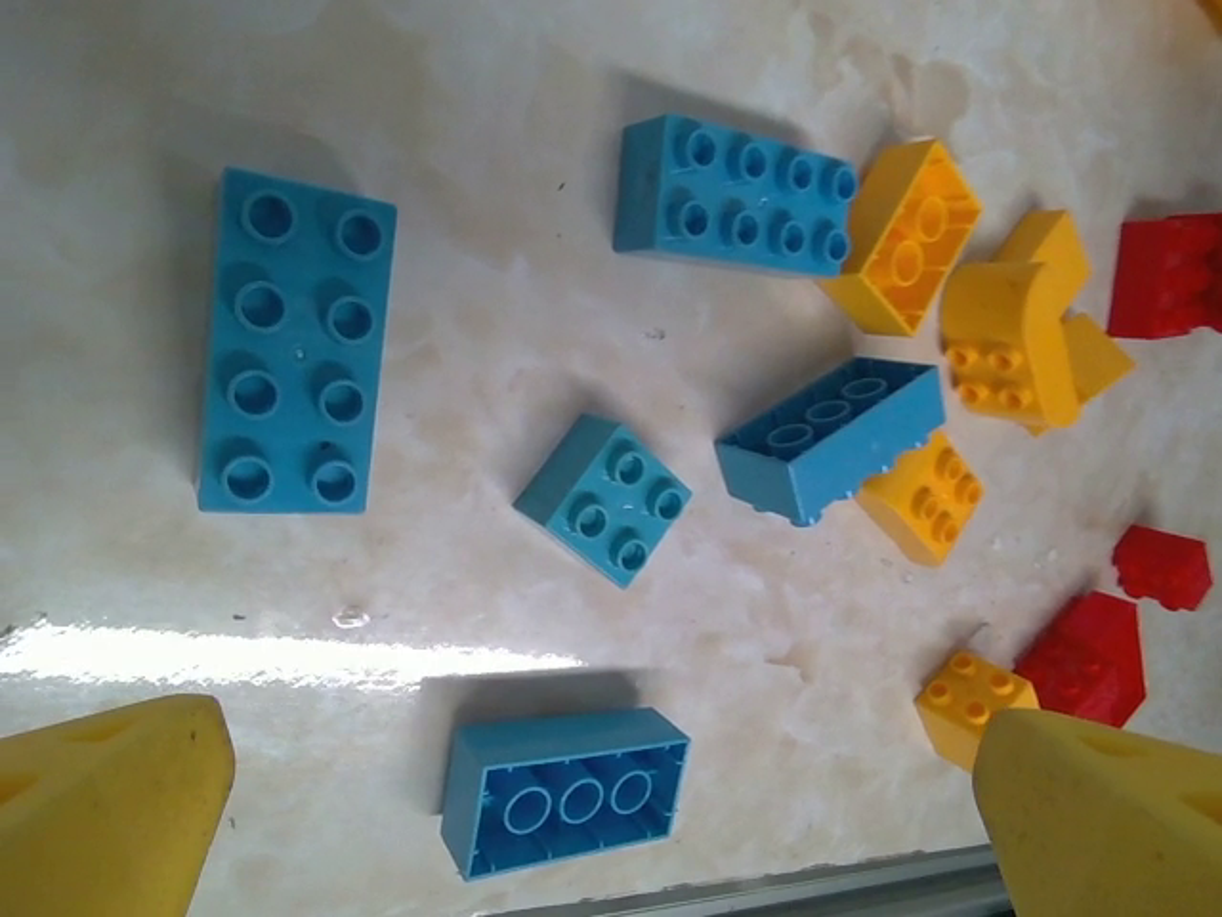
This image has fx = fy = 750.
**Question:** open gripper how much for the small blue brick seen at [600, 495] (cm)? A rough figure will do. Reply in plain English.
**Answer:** To fit around the small blue brick seen at [600, 495], the fingers should spread 4 cm.

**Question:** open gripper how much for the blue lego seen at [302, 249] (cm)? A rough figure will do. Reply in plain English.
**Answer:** To fit around the blue lego seen at [302, 249], the fingers should spread 3 cm.

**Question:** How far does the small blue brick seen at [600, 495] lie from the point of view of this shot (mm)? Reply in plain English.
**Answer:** Measured from the camera, the small blue brick seen at [600, 495] is 186 mm away.

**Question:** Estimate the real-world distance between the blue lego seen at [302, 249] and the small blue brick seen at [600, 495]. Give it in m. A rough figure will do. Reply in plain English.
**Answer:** The straight-line distance between the blue lego seen at [302, 249] and the small blue brick seen at [600, 495] is 0.09 m.

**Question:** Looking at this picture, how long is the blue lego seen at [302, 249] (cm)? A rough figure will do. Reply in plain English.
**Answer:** Physically, the blue lego seen at [302, 249] is about 6 cm in length.

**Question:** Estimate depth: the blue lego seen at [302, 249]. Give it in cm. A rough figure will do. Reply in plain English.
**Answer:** The distance from the camera to the blue lego seen at [302, 249] is 14 cm.

